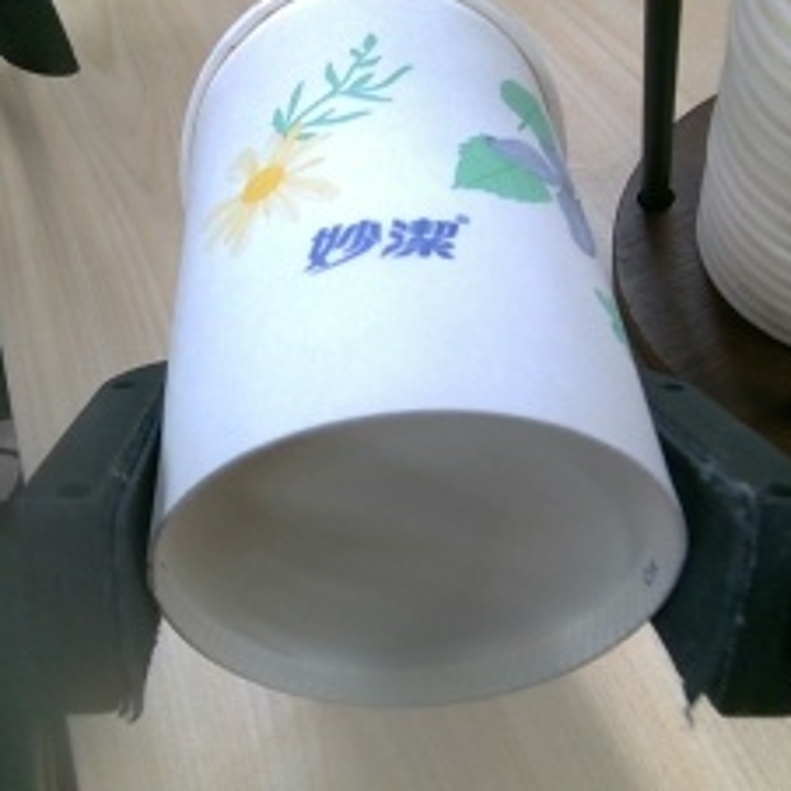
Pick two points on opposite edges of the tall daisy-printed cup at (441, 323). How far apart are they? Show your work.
Real size ≈ 4.3 cm
Endpoints: (166, 408), (604, 274)
Size in the image = √((604 - 166)² + (408 - 274)²) = 458 px
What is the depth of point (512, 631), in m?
0.077
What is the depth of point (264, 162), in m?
0.078
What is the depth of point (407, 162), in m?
0.071
